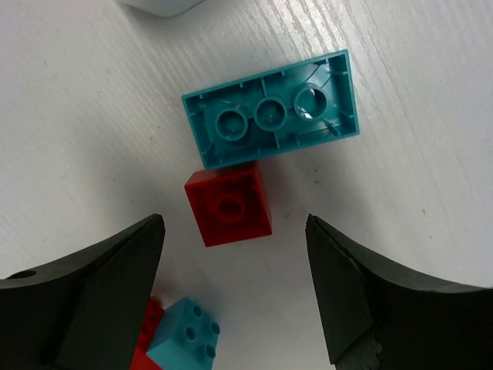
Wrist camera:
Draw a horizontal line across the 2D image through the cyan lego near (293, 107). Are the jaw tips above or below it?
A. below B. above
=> A.
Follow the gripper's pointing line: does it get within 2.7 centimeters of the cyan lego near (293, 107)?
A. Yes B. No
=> B.
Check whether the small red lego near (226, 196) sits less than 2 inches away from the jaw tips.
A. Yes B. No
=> A.
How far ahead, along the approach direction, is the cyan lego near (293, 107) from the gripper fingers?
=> 0.017 meters
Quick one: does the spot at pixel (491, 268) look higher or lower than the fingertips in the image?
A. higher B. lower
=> B.
